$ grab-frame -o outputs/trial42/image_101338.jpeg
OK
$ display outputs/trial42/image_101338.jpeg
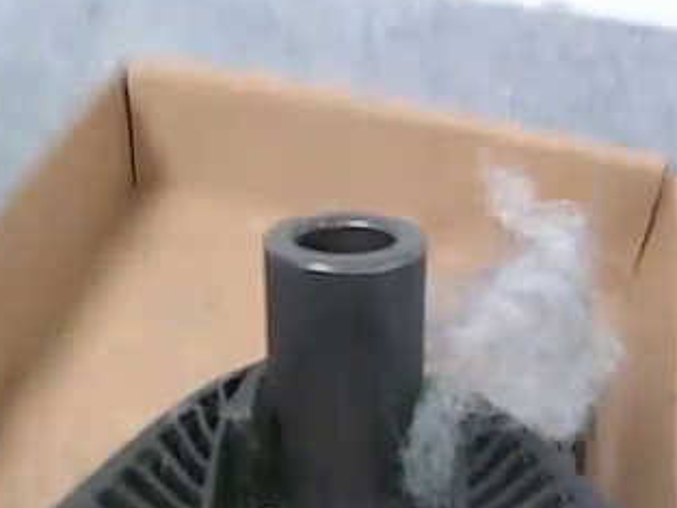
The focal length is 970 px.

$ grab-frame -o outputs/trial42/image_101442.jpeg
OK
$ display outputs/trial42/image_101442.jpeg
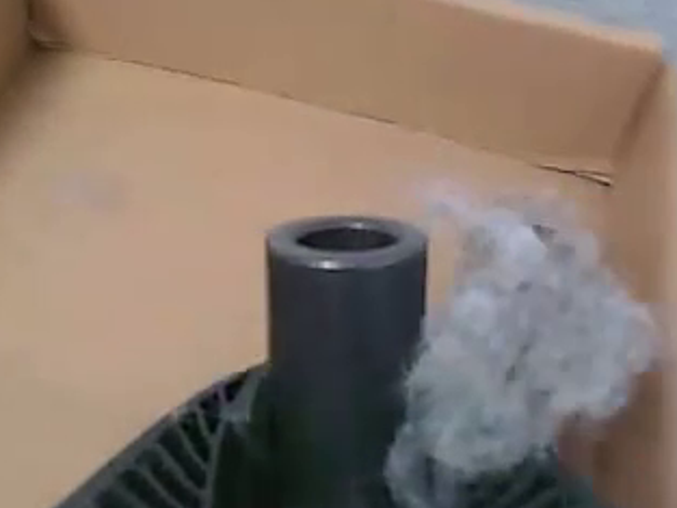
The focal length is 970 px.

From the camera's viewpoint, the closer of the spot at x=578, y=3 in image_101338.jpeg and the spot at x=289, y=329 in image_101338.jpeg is the spot at x=289, y=329 in image_101338.jpeg.
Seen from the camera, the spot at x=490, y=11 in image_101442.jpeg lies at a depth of 10 in.
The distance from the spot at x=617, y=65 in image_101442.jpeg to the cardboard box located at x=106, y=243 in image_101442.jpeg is 5 in.
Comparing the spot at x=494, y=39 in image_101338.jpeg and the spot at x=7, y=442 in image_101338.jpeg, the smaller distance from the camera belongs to the spot at x=7, y=442 in image_101338.jpeg.
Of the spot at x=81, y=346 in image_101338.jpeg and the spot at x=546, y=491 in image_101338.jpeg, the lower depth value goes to the spot at x=546, y=491 in image_101338.jpeg.
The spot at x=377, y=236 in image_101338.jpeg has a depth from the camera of 5 in.
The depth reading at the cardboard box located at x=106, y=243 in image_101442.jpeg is 10 in.
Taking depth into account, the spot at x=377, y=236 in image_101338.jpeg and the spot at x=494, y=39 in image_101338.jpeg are 13 in apart.
